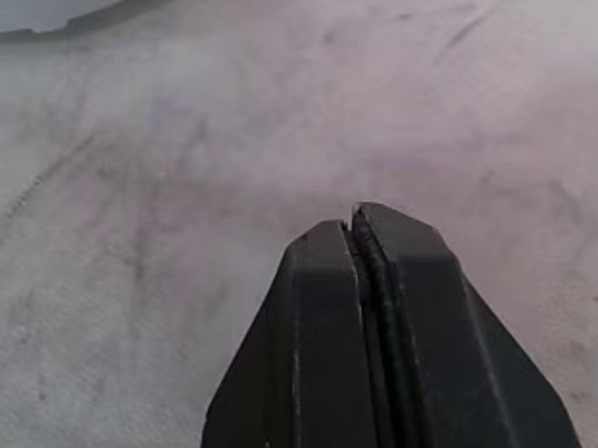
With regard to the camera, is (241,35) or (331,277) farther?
(241,35)

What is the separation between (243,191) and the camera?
112mm

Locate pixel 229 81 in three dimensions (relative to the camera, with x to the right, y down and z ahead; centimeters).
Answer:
(-1.1, -2.3, 12.1)

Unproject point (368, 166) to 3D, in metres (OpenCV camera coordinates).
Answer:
(0.010, -0.009, 0.113)

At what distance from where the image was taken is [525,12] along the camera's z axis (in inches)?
4.95

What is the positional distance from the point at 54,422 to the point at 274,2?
0.250 ft

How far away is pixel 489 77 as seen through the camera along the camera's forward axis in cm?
12.0

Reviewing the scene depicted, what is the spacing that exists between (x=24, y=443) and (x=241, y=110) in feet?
0.188

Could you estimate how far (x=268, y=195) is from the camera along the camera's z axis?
0.364 ft

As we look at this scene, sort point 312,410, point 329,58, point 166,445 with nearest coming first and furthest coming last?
point 312,410 → point 166,445 → point 329,58

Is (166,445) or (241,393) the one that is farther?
(166,445)

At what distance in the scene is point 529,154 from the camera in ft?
0.369

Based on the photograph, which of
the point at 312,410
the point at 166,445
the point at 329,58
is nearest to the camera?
the point at 312,410

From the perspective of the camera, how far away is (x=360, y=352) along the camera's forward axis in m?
0.068

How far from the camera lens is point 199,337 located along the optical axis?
0.337 ft

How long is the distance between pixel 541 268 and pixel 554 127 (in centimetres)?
2.4

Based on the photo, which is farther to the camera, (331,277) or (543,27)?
(543,27)

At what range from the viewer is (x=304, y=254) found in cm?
8.7

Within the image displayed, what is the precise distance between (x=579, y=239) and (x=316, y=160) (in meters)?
0.039

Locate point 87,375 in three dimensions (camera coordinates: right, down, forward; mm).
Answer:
(-28, 20, 102)

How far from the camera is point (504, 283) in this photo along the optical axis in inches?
4.05

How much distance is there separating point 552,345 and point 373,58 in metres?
0.053

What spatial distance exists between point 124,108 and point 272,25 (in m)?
0.029
